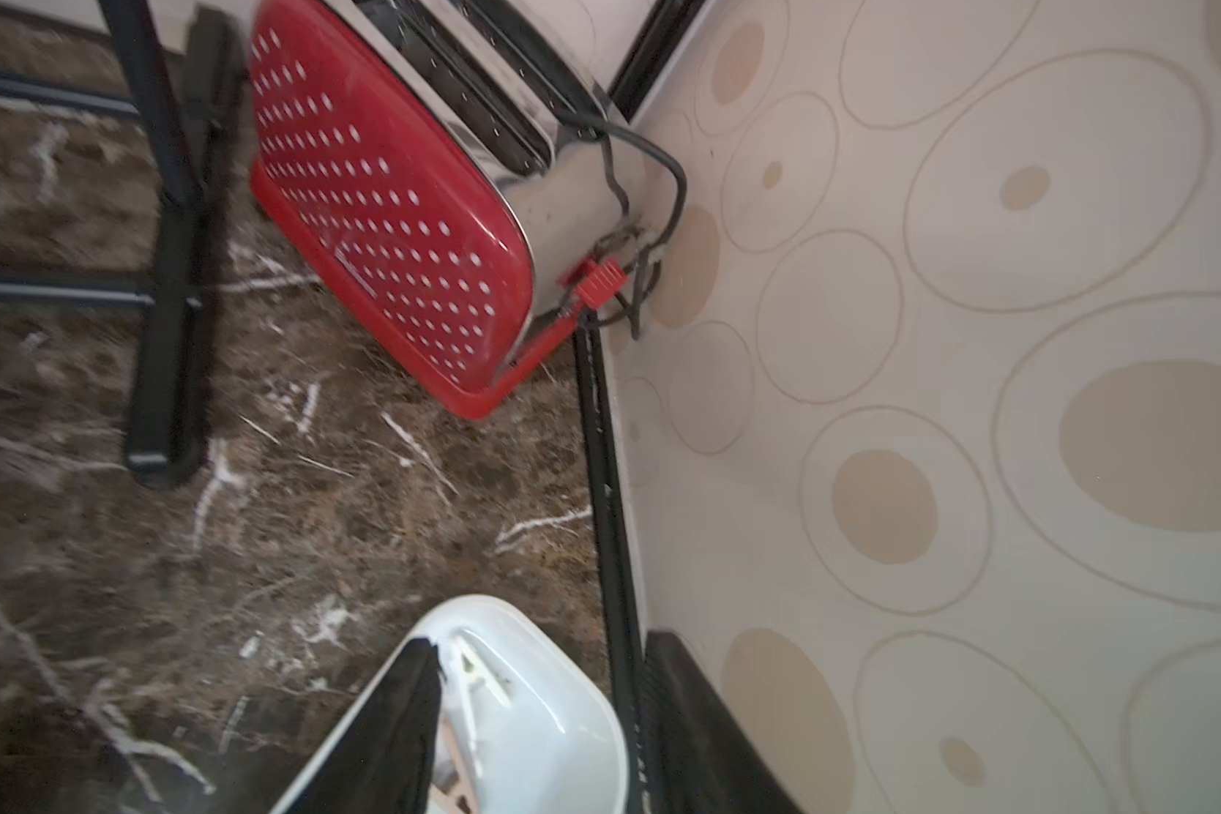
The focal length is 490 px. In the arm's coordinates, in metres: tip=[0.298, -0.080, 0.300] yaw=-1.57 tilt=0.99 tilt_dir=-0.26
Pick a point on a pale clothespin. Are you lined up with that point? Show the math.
Pale clothespin: pixel (479, 667)
Spot straight below the gripper: (388, 651)
Gap right in the image ≈ 0.061 m
Gap up in the image ≈ -0.009 m
Image right, in the arm's axes = (cos(yaw), sin(yaw)) = (cos(-1.57), sin(-1.57)) = (0.001, -1.000)
Image up, in the arm's axes = (-sin(yaw), cos(yaw)) = (1.000, 0.001)
Move = gap right × image right + gap up × image up = 0.061 × (0.001, -1.000) + (-0.009) × (1.000, 0.001) = (-0.009, -0.061) m
Target = tip + move = (0.298, -0.080) + (-0.009, -0.061) = (0.289, -0.141) m
Length of the move = √((-0.009)² + (-0.061)²) = 0.062 m
Lined up (within 0.02 m)? 0.062 ≥ 0.02, so no
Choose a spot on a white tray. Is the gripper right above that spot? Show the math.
White tray: pixel (570, 734)
Spot straight below the gripper: (388, 651)
Gap right in the image ≈ 0.128 m
Gap up in the image ≈ -0.048 m
Image right, in the arm's axes = (cos(yaw), sin(yaw)) = (cos(-1.57), sin(-1.57)) = (0.001, -1.000)
Image up, in the arm's axes = (-sin(yaw), cos(yaw)) = (1.000, 0.001)
Move = gap right × image right + gap up × image up = 0.128 × (0.001, -1.000) + (-0.048) × (1.000, 0.001) = (-0.048, -0.128) m
Target = tip + move = (0.298, -0.080) + (-0.048, -0.128) = (0.250, -0.208) m
Length of the move = √((-0.048)² + (-0.128)²) = 0.137 m
Lined up (within 0.02 m)? 0.137 ≥ 0.02, so no
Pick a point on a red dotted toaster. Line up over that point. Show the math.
Red dotted toaster: pixel (387, 203)
Spot straight below the gripper: (388, 651)
Gap right in the image ≈ -0.048 m
Gap up in the image ≈ 0.225 m
Image right, in the arm's axes = (cos(yaw), sin(yaw)) = (cos(-1.57), sin(-1.57)) = (0.001, -1.000)
Image up, in the arm's axes = (-sin(yaw), cos(yaw)) = (1.000, 0.001)
Move = gap right × image right + gap up × image up = -0.048 × (0.001, -1.000) + 0.225 × (1.000, 0.001) = (0.225, 0.048) m
Target = tip + move = (0.298, -0.080) + (0.225, 0.048) = (0.523, -0.032) m
Length of the move = √(0.225² + 0.048²) = 0.230 m
Lined up to begin with (within 0.02 m)? 0.230 ≥ 0.02, so no
